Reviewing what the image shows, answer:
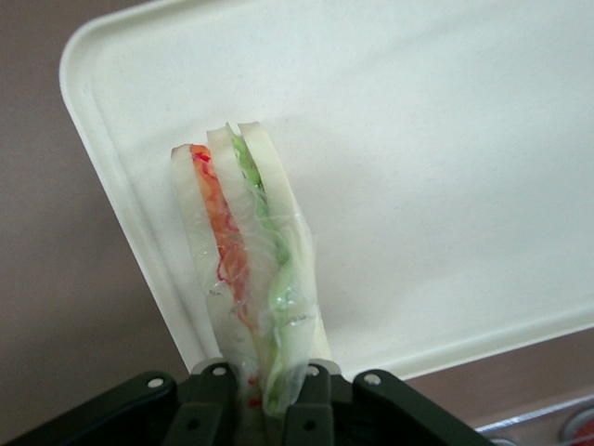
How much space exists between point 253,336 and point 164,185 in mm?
130

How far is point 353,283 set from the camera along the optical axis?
0.241 metres

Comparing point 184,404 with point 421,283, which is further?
point 421,283

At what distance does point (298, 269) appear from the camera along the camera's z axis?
0.412 ft

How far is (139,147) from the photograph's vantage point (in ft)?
0.676

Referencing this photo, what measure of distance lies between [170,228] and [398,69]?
164 mm

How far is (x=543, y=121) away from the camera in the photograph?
21.8cm

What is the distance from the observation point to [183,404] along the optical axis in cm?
9.5

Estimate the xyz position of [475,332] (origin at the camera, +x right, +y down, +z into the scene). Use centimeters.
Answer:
(12.7, 7.5, 25.9)

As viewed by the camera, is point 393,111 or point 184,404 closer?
point 184,404

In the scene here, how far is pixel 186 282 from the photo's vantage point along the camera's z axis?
0.763 feet

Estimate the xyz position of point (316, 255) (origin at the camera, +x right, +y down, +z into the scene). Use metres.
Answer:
(0.011, 0.017, 0.233)

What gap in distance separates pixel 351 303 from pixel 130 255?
0.148 m

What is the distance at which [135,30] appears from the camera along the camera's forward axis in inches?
7.45

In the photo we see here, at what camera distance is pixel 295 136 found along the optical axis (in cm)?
21.1

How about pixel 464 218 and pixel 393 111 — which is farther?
pixel 464 218

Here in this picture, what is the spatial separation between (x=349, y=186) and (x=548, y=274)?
157 mm
